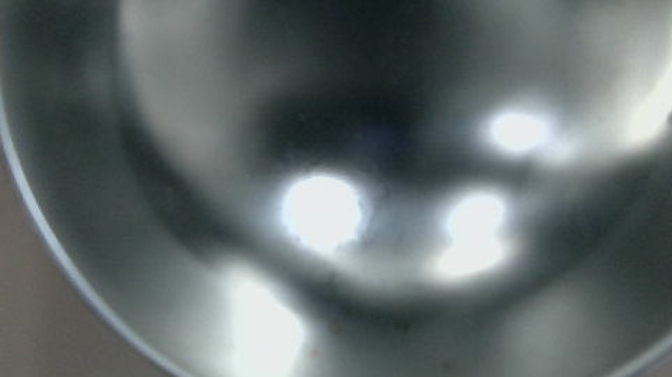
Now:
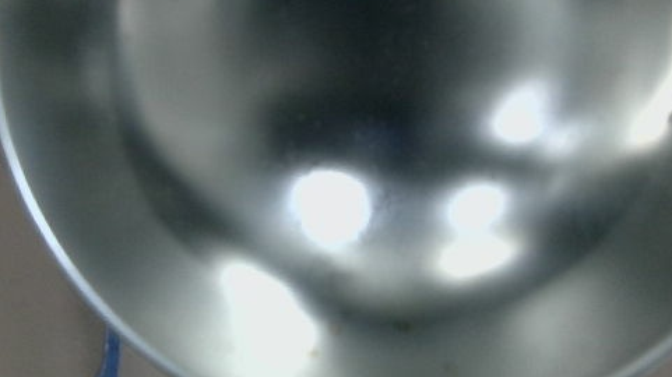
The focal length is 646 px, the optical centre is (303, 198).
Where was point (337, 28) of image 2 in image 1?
moved
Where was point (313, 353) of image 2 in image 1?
moved
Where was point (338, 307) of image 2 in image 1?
moved
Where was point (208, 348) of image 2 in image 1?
moved
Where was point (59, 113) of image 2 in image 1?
moved
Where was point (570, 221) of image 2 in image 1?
moved
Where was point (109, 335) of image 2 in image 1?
hidden
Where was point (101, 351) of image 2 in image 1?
hidden
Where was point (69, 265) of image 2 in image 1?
on the gripper
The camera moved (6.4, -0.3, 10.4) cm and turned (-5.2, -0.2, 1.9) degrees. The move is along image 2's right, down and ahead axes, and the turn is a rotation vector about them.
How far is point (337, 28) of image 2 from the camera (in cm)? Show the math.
Same point in image 1: it moved, so can't triangulate
Depth by eye ≈ 12.2 cm
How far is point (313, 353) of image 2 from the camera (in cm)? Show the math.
Same point in image 1: it moved, so can't triangulate
Depth by eye ≈ 10.6 cm
